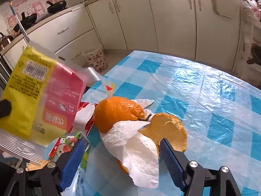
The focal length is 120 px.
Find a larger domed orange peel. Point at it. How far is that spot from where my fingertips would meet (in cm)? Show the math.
Where the fingertips would meet: at (122, 143), depth: about 12.9 cm
Larger domed orange peel: at (116, 112), depth: about 19.8 cm
Forward = object depth - fingertip depth = 19.8 - 12.9 = 6.9 cm
Right of the fingertips: about -1.0 cm
Down from the fingertips: about -3.3 cm
Straight-line distance = sqrt(forward^2 + right^2 + down^2) = sqrt(6.9^2 + (-1.0)^2 + (-3.3)^2) = 7.7 cm
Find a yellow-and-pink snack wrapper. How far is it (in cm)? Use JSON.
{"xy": [38, 96], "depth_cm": 10.9}
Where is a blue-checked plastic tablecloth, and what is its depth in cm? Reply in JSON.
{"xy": [219, 100], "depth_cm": 19.2}
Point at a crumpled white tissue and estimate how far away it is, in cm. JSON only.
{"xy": [137, 151], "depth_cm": 13.4}
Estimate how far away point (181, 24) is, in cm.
67.2
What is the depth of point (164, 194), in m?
0.13
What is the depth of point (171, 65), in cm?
29.8
